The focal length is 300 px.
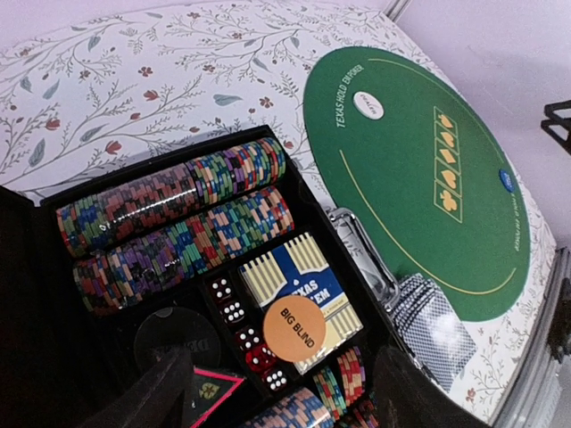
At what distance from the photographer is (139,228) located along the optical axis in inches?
7.54

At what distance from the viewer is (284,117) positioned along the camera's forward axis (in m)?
0.327

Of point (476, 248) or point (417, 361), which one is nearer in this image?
point (417, 361)

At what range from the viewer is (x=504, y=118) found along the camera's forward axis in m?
0.544

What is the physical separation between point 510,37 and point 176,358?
76.1 cm

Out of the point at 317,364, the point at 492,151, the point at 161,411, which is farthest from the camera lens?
the point at 492,151

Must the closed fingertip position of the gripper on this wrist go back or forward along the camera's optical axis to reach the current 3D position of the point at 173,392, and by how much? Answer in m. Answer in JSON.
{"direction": "back", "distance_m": 0.019}

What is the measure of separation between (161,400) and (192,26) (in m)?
0.423

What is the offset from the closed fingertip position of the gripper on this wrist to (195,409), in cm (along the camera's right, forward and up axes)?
(-5.6, 6.8, -7.7)

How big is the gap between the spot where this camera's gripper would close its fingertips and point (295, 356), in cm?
11.3

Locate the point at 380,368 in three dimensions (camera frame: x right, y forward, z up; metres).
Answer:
(0.032, 0.088, -0.053)

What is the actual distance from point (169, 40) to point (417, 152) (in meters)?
0.358

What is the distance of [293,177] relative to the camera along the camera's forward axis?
9.86 inches

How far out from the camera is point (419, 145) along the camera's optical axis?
15.59 inches

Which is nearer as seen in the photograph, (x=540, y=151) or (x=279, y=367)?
(x=279, y=367)

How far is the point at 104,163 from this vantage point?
234mm

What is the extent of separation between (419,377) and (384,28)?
68.9 centimetres

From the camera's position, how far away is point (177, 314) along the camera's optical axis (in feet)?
0.638

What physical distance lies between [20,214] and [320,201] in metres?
0.256

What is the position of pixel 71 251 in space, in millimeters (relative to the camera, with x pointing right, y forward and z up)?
(-137, 164, -27)

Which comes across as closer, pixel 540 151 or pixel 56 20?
pixel 56 20

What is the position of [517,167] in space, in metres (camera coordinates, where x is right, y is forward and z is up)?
(0.543, 0.554, 0.100)

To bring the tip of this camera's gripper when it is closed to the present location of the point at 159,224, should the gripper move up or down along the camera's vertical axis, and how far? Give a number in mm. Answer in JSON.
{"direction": "up", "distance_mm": 42}

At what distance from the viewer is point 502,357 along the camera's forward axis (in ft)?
0.975

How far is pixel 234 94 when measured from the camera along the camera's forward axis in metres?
0.317

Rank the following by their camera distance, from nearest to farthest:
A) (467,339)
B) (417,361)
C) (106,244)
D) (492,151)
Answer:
1. (106,244)
2. (417,361)
3. (467,339)
4. (492,151)

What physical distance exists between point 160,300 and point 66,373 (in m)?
0.082
